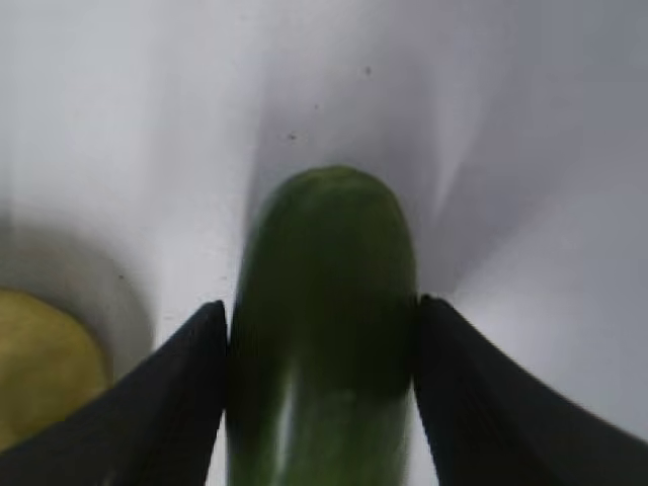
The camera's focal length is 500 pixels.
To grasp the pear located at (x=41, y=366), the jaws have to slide left.
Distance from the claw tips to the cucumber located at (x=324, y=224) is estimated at 2.9 cm.
